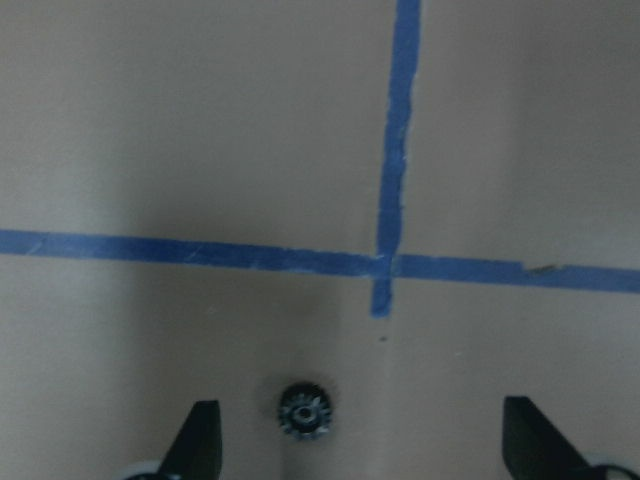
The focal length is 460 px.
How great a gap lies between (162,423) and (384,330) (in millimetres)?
100

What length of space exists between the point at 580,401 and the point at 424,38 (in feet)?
0.50

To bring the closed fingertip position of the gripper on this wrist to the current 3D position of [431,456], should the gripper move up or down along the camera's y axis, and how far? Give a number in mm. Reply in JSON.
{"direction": "down", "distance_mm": 30}

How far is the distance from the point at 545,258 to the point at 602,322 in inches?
1.34

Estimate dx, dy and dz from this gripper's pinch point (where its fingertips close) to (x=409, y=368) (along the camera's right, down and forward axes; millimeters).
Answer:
(22, -7, 23)

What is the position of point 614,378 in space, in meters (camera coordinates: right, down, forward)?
(0.115, 0.055, 0.182)

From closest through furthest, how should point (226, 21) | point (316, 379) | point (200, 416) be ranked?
point (200, 416) → point (226, 21) → point (316, 379)

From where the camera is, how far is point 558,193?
175 millimetres

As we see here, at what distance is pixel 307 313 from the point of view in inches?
7.21

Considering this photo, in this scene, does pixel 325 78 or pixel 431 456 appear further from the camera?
pixel 431 456

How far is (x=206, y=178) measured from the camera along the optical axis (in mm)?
177

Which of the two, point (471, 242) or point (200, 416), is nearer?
point (200, 416)

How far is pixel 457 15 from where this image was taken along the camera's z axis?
0.538ft

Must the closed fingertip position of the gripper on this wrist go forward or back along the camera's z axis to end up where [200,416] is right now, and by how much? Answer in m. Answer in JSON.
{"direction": "back", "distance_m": 0.027}

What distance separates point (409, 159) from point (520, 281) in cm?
6.4

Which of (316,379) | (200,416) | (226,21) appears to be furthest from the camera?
(316,379)

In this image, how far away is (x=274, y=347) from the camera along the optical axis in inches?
7.32

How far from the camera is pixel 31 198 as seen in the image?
0.18 m

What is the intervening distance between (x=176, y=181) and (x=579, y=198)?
0.15 meters

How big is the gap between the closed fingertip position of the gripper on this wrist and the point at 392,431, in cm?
3.7

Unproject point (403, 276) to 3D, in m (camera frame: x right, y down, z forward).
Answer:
(0.031, 0.015, 0.180)

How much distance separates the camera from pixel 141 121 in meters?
0.17

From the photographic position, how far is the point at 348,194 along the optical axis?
176mm

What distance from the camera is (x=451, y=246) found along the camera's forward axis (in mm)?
178

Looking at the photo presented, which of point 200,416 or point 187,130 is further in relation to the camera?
point 187,130

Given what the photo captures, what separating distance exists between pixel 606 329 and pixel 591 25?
0.376 feet

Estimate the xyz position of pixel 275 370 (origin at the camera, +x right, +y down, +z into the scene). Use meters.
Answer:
(-0.020, 0.053, 0.187)
